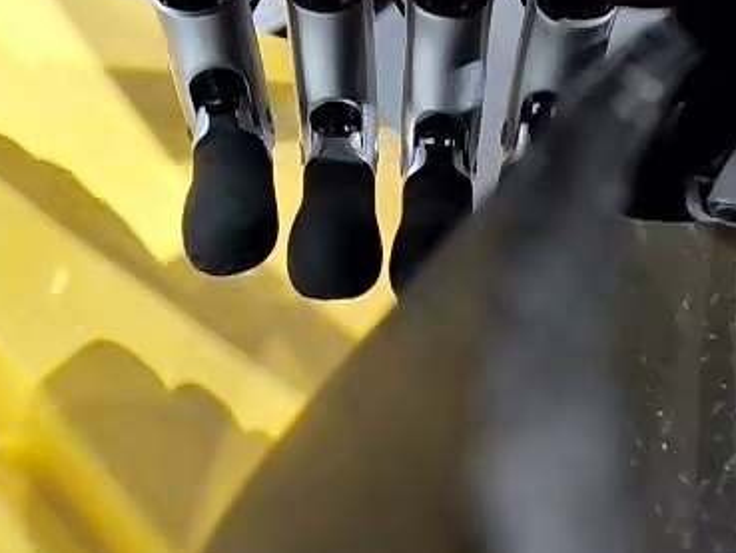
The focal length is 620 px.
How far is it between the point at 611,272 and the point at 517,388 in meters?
0.031

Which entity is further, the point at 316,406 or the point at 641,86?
the point at 316,406

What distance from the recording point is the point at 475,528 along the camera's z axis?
3.62 inches

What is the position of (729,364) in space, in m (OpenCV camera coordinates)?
(0.081, 0.020, 0.139)

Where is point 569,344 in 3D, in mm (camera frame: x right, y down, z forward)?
(38, 13, 117)

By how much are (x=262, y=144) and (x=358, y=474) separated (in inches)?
2.30

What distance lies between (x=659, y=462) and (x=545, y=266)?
1.87 inches

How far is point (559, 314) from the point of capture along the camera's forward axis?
0.114 metres

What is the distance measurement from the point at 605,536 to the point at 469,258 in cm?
5.5

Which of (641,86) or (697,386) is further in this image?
(697,386)

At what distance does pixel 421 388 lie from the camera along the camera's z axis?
0.106 meters

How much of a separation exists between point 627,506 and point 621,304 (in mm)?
39

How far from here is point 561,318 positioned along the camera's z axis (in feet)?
0.374

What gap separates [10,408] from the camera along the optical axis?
5.53 inches

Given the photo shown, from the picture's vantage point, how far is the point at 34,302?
0.513 feet

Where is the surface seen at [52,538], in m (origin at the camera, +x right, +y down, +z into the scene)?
(-0.068, 0.056, 0.134)

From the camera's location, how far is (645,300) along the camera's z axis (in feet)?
0.424

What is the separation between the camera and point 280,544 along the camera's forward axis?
0.105 metres

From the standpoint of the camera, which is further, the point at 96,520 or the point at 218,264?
the point at 96,520

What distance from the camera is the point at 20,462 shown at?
137mm

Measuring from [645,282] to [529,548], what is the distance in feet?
0.200
